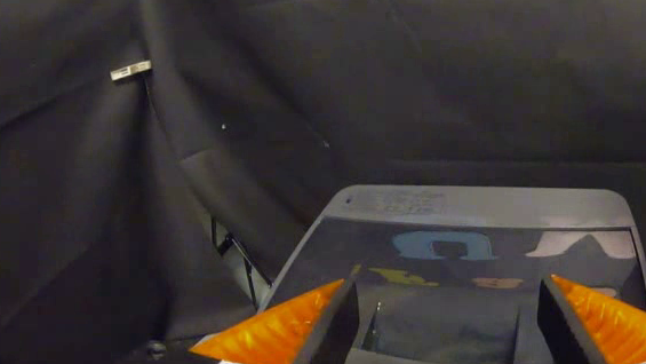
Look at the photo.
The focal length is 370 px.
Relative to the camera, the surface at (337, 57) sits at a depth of 658 millimetres.
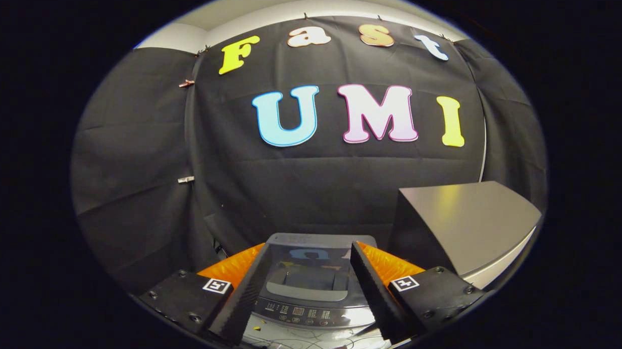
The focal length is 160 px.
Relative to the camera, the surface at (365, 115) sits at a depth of 651 millimetres.
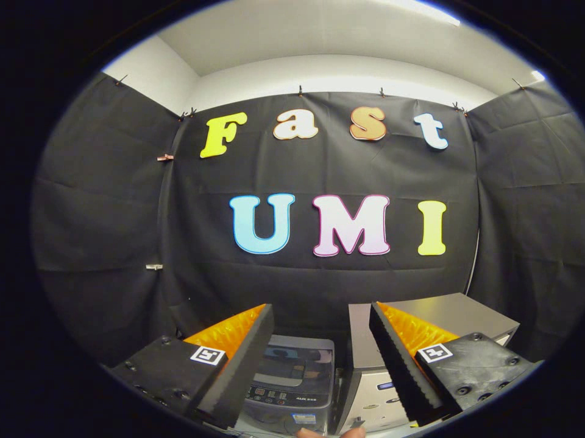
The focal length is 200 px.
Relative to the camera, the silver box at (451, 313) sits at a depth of 321 millimetres.
